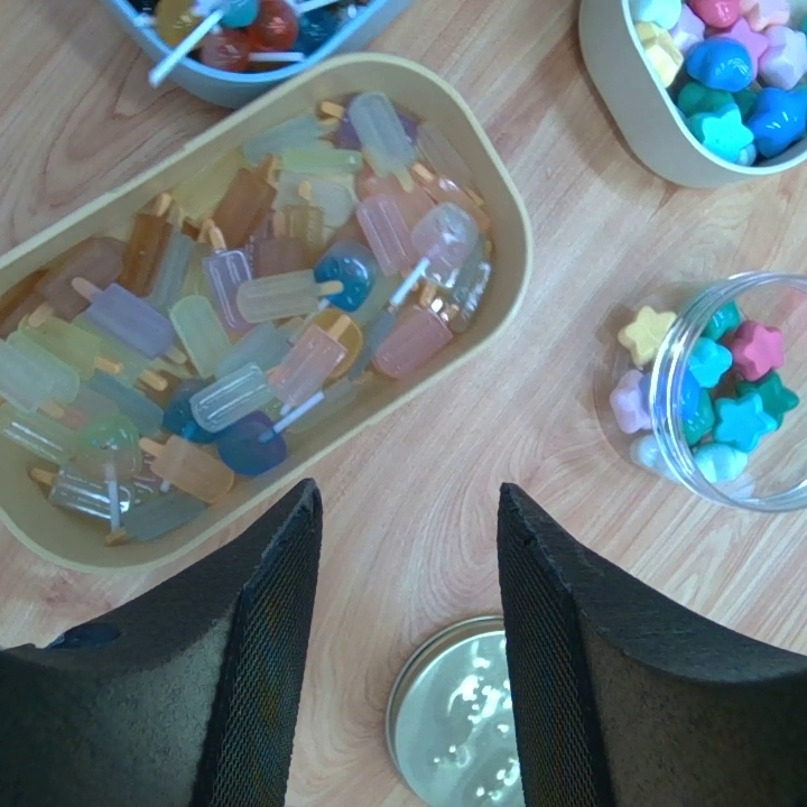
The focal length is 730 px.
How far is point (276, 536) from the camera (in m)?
0.113
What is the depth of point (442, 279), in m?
0.260
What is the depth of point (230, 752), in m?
0.073
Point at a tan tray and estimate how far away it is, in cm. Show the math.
Position in the image: (56, 534)
Opposite edges: (142, 175), (316, 457)
Apparent size = √((316 − 142)² + (457 − 175)²) = 331 px
Physical size ≈ 10.7 cm
Distance from the camera = focal length × physical size / apparent size = 730 × 10.7 / 331 = 23.6 cm
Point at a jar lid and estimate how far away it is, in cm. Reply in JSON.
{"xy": [450, 702], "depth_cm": 28.8}
